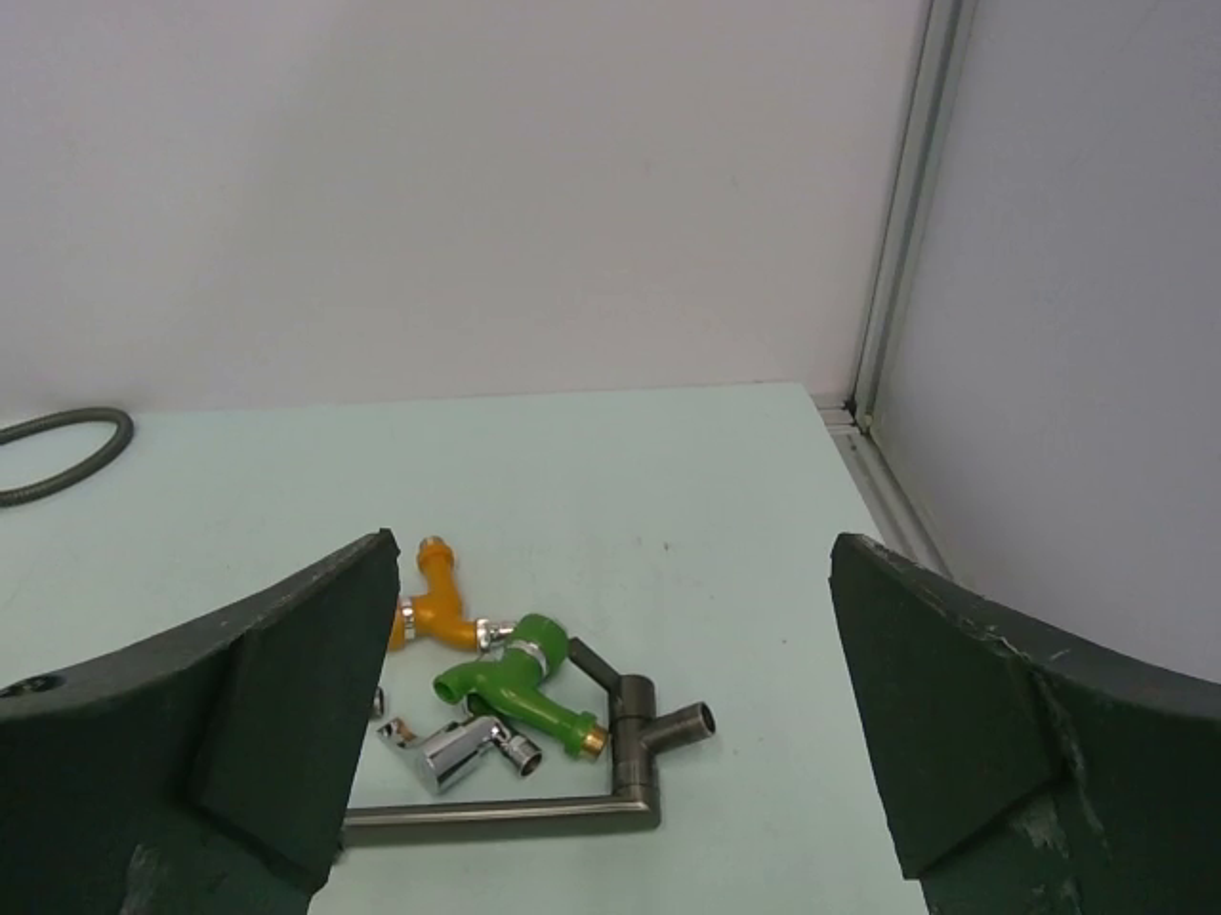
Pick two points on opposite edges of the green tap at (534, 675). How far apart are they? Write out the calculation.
Physical span ≈ 6.3 cm
Opposite edges: (517, 717), (557, 624)
Apparent span = √((557 - 517)² + (717 - 624)²) = 101 px
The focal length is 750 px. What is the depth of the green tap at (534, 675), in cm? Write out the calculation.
Depth = focal length × physical span / apparent span = 750 × 6.3 / 101 = 46.8 cm
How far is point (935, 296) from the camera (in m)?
0.639
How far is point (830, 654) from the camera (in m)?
0.492
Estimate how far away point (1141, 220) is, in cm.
39.6
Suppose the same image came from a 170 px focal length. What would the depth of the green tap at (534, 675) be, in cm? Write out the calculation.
Depth = focal length × physical span / apparent span = 170 × 6.3 / 101 = 10.6 cm
